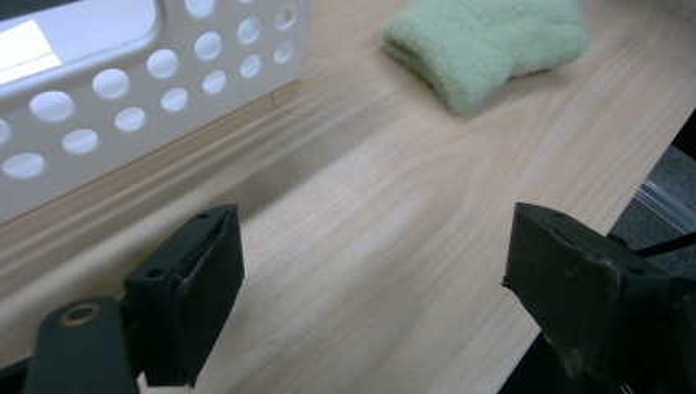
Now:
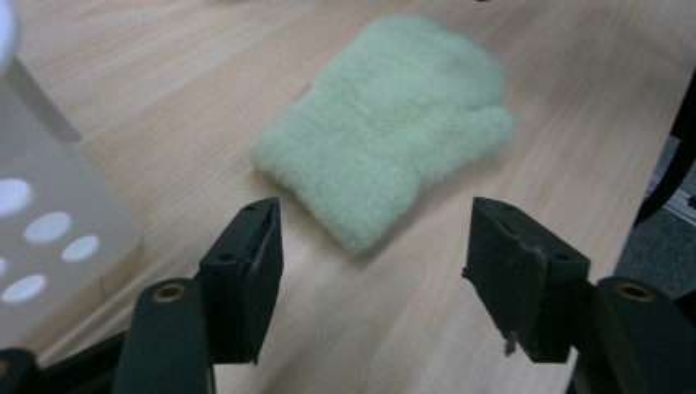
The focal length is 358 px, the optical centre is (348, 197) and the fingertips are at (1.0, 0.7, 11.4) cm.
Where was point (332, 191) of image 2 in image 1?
[451, 55]
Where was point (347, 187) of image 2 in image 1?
[461, 56]
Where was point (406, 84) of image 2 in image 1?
out of view
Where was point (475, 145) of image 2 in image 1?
[556, 49]
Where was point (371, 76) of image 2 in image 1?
out of view
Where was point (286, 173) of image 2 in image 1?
[418, 38]
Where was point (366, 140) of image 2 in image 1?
[476, 29]
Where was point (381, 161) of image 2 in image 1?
[486, 45]
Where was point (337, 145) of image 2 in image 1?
[454, 29]
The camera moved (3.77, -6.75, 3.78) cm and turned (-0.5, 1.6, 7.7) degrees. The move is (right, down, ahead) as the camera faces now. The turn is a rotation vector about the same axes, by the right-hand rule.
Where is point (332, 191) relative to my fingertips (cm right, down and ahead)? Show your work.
Same point in image 1: (451, 55)
Lens distortion: small
Without the rotation = (451, 55) rotated by (0.5, -1.6, -7.7) degrees = (421, 41)
Shift in y = 41 - 191 = -150 px
Pixels from centre = 41 - 197 = -156 px
Depth = (focal length * move down - pixels from centre * move ahead) / shift = (358 * (-6.75) - (-156) * 3.78) / (-150) = (-2416.5 - (-589.68)) / (-150) = -1826.82 / (-150) = 12.2 cm
Right of the camera = (x - centre x) * depth / focal length = (332 - 348) * 12.2 / 358 = -0.5 cm
Down from the camera = (y - centre y) * depth / focal length = (191 - 197) * 12.2 / 358 = -0.2 cm
Offset = (right, down, depth) - fingertips = (-0.5, -0.2, 12.2) - (1.0, 0.7, 11.4) = (-1.5, -0.9, 0.8) cm
Would closing now pinch that exact spot? maybe
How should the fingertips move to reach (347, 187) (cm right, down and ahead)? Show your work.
Same point in image 1: (461, 56)
Lens distortion: small
Without the rotation = (461, 56) rotated by (0.5, -1.6, -7.7) degrees = (431, 40)
Shift in y = 40 - 187 = -147 px
Pixels from centre = 40 - 197 = -157 px
Depth = (focal length * move down - pixels from centre * move ahead) / shift = (358 * (-6.75) - (-157) * 3.78) / (-147) = (-2416.5 - (-593.46)) / (-147) = -1823.04 / (-147) = 12.4 cm
Right of the camera = (x - centre x) * depth / focal length = (347 - 348) * 12.4 / 358 = 0.0 cm
Down from the camera = (y - centre y) * depth / focal length = (187 - 197) * 12.4 / 358 = -0.3 cm
Offset = (right, down, depth) - fingertips = (0.0, -0.3, 12.4) - (1.0, 0.7, 11.4) = (-1.0, -1.0, 1.0) cm
Would closing now pinch that exact spot? maybe
